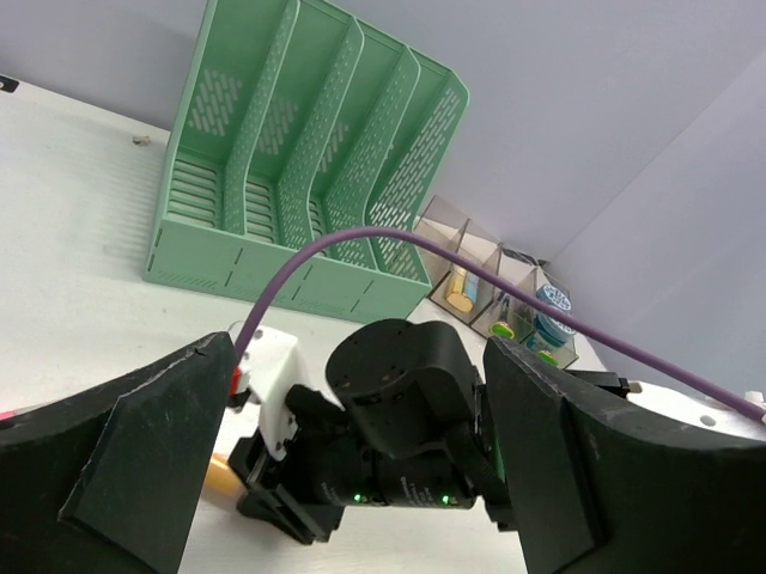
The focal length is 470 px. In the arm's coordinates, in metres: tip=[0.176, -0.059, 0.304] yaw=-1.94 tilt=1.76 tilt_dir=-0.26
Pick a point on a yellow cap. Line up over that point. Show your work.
Yellow cap: at (219, 477)
Spot straight below the gripper: below the image
Gap right in the image ≈ 0.018 m
Gap up in the image ≈ 0.098 m
Image right, in the arm's axes = (cos(yaw), sin(yaw)) = (cos(-1.94), sin(-1.94)) = (-0.361, -0.933)
Image up, in the arm's axes = (-sin(yaw), cos(yaw)) = (0.933, -0.361)
Move = gap right × image right + gap up × image up = 0.018 × (-0.361, -0.933) + 0.098 × (0.933, -0.361) = (0.085, -0.052) m
Goal = tip + move = (0.176, -0.059) + (0.085, -0.052) = (0.261, -0.111) m
Length of the move = √(0.085² + (-0.052)²) = 0.100 m
Lined up to begin with (within 0.02 m)? 0.100 ≥ 0.02, so no
